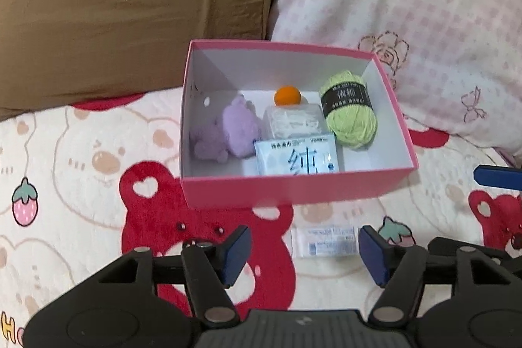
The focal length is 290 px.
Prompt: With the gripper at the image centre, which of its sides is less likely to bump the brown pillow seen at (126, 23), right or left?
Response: right

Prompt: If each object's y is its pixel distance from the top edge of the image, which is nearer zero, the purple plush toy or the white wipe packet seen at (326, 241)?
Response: the purple plush toy

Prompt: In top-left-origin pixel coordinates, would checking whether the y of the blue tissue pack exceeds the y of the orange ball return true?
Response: yes

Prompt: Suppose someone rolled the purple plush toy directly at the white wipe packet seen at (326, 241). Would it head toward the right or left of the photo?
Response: right

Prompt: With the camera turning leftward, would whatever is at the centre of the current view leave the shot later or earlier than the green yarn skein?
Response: later

